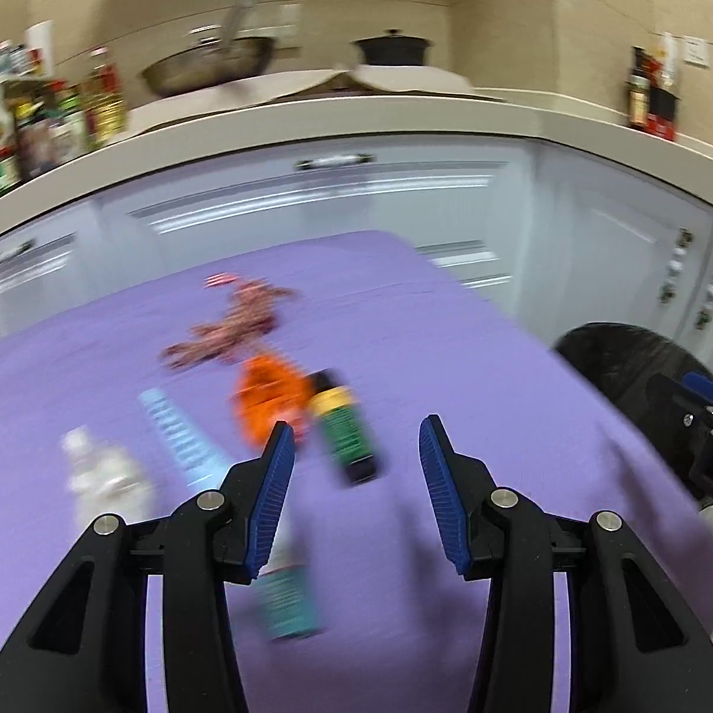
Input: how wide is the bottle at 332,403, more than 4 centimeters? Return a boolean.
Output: false
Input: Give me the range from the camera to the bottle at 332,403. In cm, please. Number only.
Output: 19.6
